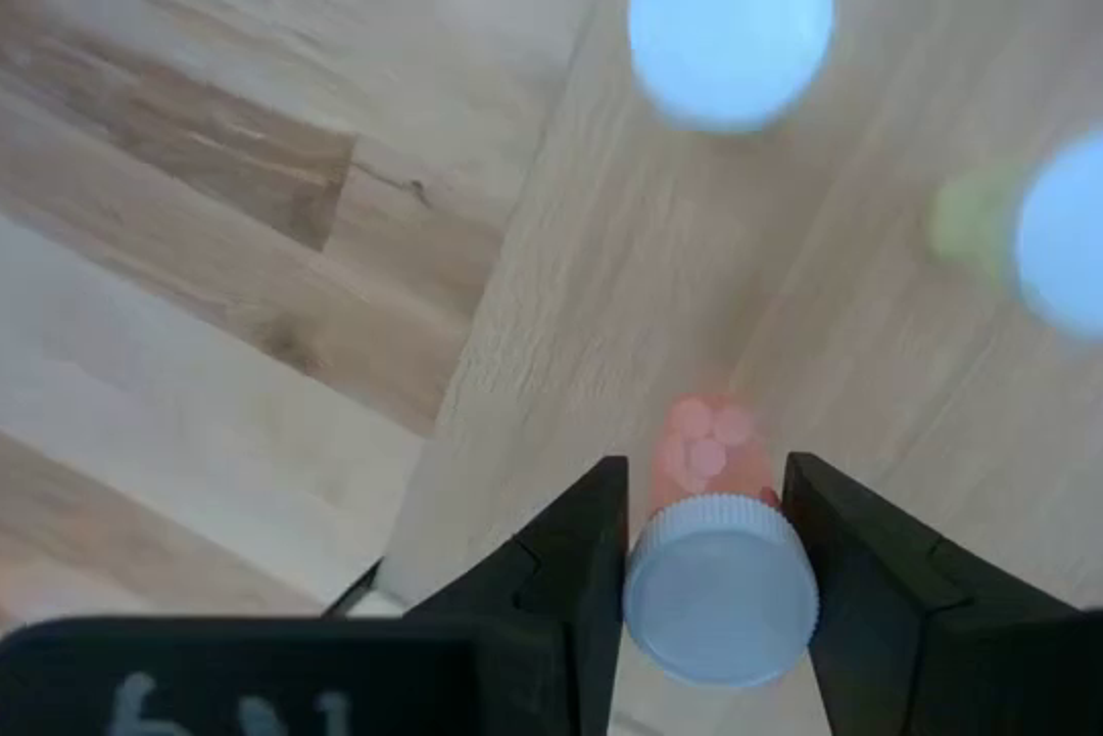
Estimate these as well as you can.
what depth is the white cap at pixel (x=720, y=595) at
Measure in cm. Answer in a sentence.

The z-distance from the camera to the white cap at pixel (x=720, y=595) is 8.6 cm.

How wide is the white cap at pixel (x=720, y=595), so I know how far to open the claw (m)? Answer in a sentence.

For the white cap at pixel (x=720, y=595), the width is 0.025 m.

